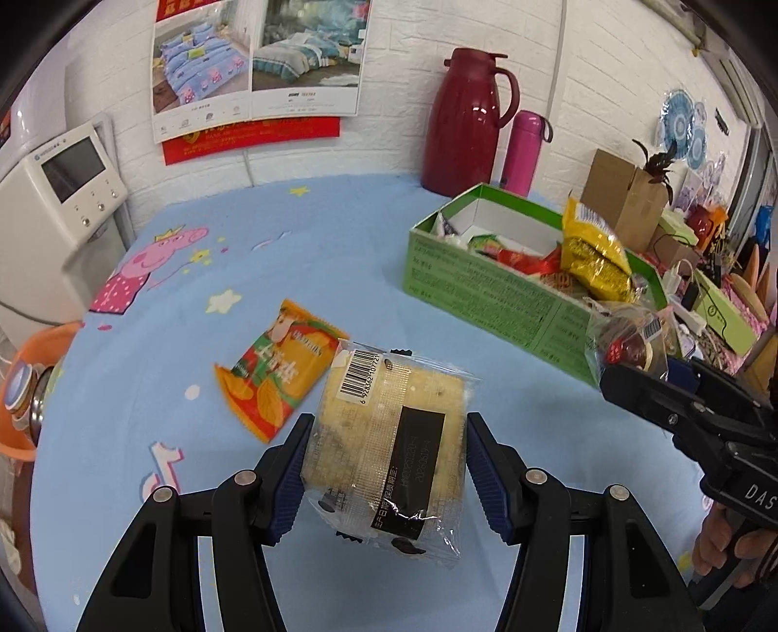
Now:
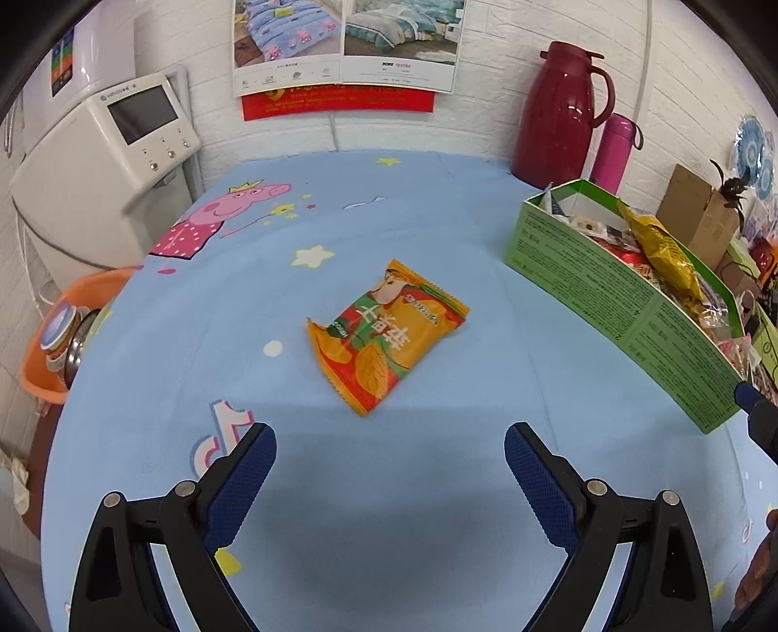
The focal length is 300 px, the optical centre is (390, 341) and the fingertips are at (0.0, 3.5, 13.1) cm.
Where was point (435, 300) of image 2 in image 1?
[320, 332]
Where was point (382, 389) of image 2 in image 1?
[279, 418]
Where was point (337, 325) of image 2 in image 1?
[239, 366]
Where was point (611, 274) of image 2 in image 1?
[508, 288]
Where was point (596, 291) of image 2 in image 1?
[496, 305]
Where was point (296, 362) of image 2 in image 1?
[211, 402]
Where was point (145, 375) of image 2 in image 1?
[95, 427]
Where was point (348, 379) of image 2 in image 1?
[252, 413]
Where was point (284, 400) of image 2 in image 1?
[205, 436]
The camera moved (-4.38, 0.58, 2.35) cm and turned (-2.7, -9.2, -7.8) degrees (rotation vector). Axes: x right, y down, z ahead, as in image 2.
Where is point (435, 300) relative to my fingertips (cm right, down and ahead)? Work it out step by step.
In image 1: (320, 332)
Lens distortion: small
Corrected for the turn = (320, 332) rotated by (2.7, 9.2, 7.8) degrees = (372, 312)
Parallax in x = 372 - 435 = -63 px
Pixels from centre = 372 - 390 = -18 px
Depth = (focal length * move right - pixels from centre * move ahead) / parallax = (300 * (-4.38) - (-18) * 2.35) / (-63) = (-1314 - (-42.3)) / (-63) = -1271.7 / (-63) = 20.2 cm
Right of the camera = (x - centre x) * depth / focal length = (435 - 390) * 20.2 / 300 = 3.0 cm
Down from the camera = (y - centre y) * depth / focal length = (300 - 341) * 20.2 / 300 = -2.8 cm
Offset = (right, down, depth) - fingertips = (3.0, -2.8, 20.2) - (0.0, 3.5, 13.1) = (3.0, -6.3, 7.1) cm
If I closed now, would that point be between the fingertips? no
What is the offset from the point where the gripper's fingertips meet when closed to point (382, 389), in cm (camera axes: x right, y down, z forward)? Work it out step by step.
In image 1: (279, 418)
Lens distortion: too large to triangulate
Estimated depth: about 17.3 cm
Right of the camera = (x - centre x) * depth / focal length = (382 - 390) * 17.3 / 300 = -0.5 cm
Down from the camera = (y - centre y) * depth / focal length = (389 - 341) * 17.3 / 300 = 2.8 cm
Offset = (right, down, depth) - fingertips = (-0.5, 2.8, 17.3) - (0.0, 3.5, 13.1) = (-0.5, -0.7, 4.2) cm
If I closed now, would that point be between the fingertips? no
